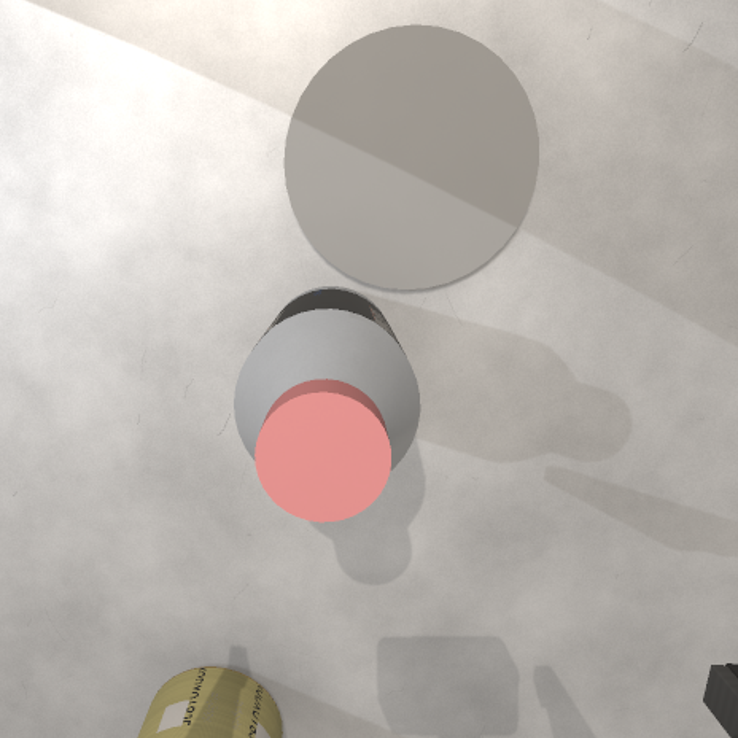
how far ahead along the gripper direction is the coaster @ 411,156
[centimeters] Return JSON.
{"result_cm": 19.4}

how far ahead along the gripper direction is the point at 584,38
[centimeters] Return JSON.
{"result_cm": 19.9}

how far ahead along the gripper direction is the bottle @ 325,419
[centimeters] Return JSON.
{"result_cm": 5.7}

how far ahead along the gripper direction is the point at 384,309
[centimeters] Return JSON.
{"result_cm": 19.6}

